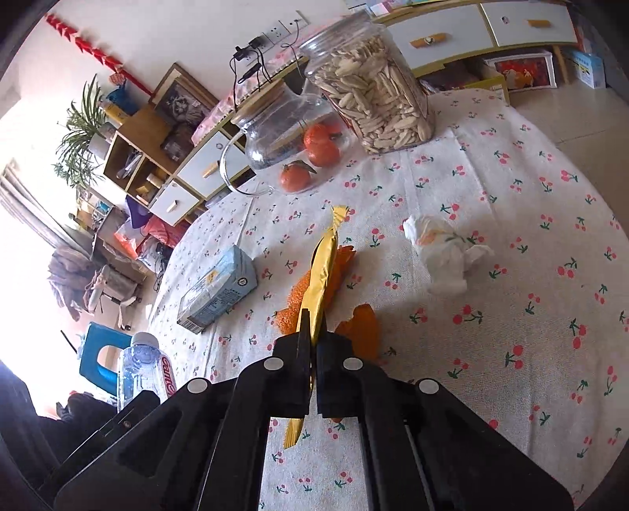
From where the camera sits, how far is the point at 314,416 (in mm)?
146

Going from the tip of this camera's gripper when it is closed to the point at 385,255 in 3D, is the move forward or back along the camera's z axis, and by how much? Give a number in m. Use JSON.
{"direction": "forward", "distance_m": 0.053}

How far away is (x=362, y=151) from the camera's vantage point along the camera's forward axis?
0.879ft

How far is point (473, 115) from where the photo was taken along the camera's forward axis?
18.7 centimetres

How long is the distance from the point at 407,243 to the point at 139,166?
127.5 centimetres

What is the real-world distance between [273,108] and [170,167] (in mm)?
1012

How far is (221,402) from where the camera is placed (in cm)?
6.7

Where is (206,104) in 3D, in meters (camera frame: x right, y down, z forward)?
(-0.527, -0.740, 0.927)

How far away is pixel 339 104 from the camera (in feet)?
0.681

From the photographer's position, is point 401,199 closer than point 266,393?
No

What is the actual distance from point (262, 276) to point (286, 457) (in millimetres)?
187

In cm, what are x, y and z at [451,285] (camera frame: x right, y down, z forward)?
(8.2, 1.7, 12.9)

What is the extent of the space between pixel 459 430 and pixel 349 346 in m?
0.056

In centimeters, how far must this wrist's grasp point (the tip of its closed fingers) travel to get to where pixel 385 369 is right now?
5.7

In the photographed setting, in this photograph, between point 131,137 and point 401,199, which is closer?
point 401,199

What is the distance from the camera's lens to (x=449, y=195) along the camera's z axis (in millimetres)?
168

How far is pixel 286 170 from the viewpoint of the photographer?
287 millimetres

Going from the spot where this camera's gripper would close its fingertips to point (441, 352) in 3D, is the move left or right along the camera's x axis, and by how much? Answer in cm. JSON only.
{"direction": "right", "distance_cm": 7.4}

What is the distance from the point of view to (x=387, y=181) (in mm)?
221

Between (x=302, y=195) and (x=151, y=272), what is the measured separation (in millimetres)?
2268

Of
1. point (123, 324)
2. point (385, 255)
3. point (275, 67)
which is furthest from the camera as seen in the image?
point (123, 324)

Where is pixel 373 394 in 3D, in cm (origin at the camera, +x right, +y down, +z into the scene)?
(1.8, 4.2, 6.4)

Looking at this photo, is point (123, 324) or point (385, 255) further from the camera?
point (123, 324)

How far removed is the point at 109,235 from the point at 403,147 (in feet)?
7.633

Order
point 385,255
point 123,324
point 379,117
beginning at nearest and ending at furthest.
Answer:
point 385,255, point 379,117, point 123,324

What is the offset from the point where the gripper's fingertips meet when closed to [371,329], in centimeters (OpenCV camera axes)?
(3.5, 1.0, 1.6)

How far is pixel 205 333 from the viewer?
27.6cm
